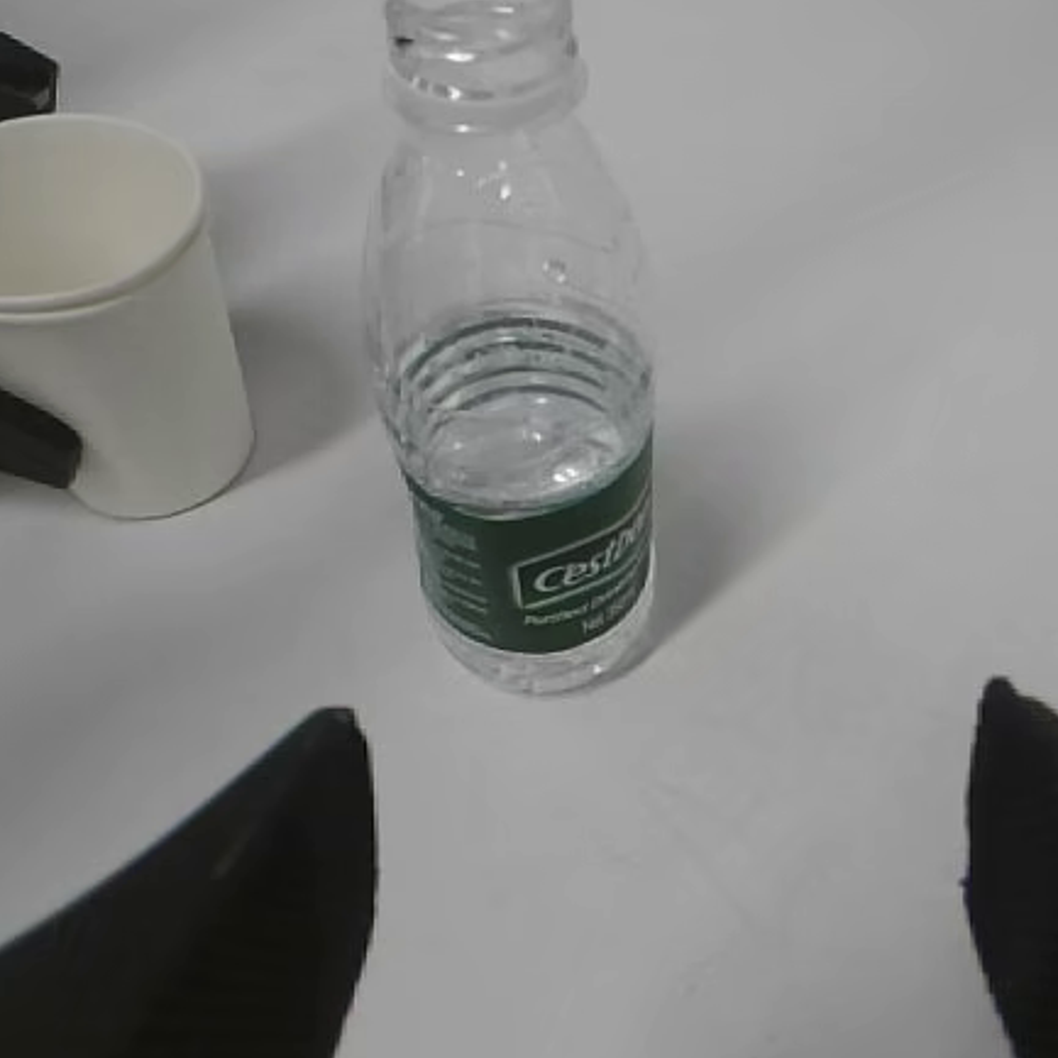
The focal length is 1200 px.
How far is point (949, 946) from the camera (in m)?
0.269
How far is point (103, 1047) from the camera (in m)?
0.066
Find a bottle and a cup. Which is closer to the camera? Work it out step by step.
Bottle: pixel (502, 250), depth ≈ 21.4 cm
Cup: pixel (52, 235), depth ≈ 30.9 cm
Compare the depths: 21.4 < 30.9
Closer to the camera: bottle
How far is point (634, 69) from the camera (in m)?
0.483
